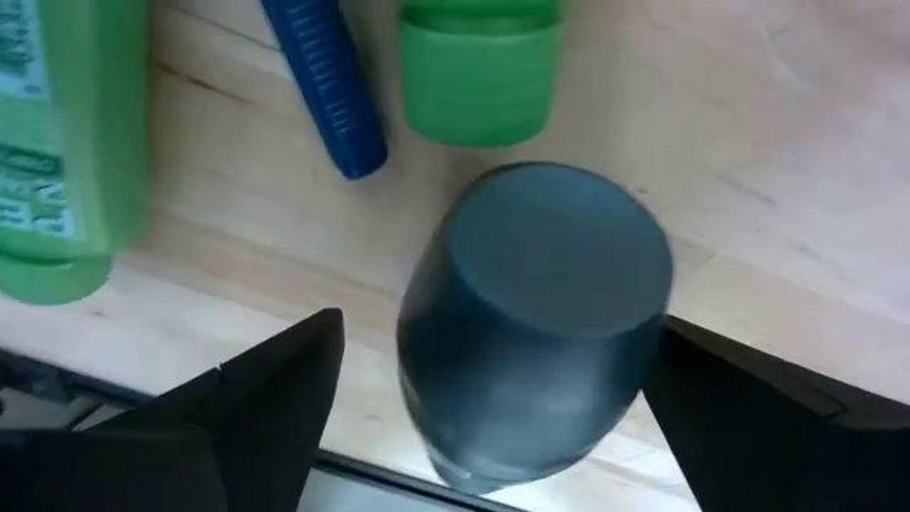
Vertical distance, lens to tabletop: 8.3 centimetres
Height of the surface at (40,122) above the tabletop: 2.5 centimetres
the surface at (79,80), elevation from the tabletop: 2.2 centimetres
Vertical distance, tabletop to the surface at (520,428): 3.6 centimetres
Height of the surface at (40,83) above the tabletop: 2.5 centimetres
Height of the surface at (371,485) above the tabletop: 0.0 centimetres
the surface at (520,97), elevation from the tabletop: 2.1 centimetres
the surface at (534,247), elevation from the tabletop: 1.7 centimetres
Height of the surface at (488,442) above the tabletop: 3.7 centimetres
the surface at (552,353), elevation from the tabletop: 3.2 centimetres
